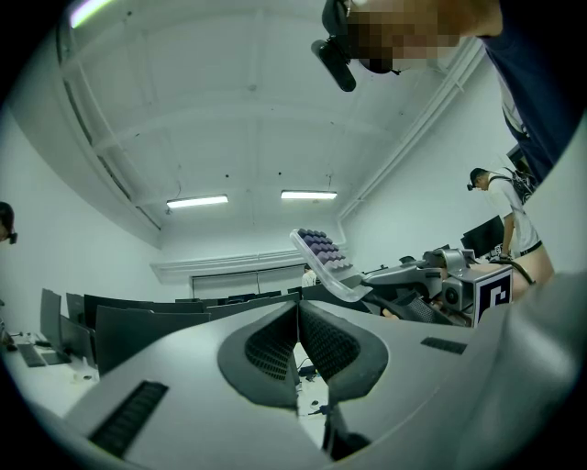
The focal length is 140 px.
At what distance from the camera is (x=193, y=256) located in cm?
276.6

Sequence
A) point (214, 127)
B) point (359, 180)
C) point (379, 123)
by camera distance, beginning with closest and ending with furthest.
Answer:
point (214, 127), point (379, 123), point (359, 180)

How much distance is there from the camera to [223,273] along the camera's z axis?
3017 millimetres

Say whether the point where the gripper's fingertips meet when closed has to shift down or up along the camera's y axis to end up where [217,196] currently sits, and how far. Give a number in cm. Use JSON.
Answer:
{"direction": "up", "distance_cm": 70.5}

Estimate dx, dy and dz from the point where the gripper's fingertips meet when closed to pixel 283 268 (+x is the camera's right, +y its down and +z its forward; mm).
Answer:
(-287, 826, 3496)

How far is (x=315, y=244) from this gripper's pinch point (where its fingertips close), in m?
0.106

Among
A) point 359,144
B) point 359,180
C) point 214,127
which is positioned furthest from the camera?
point 359,180

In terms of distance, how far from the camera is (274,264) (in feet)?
10.771

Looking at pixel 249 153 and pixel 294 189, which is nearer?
pixel 249 153

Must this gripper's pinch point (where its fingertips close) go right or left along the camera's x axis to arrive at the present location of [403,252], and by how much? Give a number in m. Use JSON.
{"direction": "right", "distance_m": 2.081}

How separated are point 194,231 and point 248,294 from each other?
2.006 metres

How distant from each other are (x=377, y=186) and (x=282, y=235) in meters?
2.488

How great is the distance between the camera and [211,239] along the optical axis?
2.994 meters

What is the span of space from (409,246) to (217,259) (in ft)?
12.637

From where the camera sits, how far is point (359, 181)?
10.400 ft

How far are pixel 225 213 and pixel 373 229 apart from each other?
3.571 metres

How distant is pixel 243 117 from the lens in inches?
61.05

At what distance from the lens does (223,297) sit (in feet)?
9.707

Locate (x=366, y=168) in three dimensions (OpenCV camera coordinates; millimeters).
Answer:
(1660, -1548, 2811)

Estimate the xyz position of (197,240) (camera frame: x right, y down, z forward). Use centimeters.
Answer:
(-229.9, 11.1, 291.0)

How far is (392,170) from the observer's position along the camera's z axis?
233.0cm

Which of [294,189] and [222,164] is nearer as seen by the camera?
[222,164]

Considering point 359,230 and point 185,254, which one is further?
point 359,230

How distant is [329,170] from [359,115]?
123.3 centimetres

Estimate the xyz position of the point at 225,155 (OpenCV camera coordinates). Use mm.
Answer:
(-1182, -1366, 2036)

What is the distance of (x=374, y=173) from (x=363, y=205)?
0.880 m

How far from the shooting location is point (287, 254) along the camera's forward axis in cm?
321.4
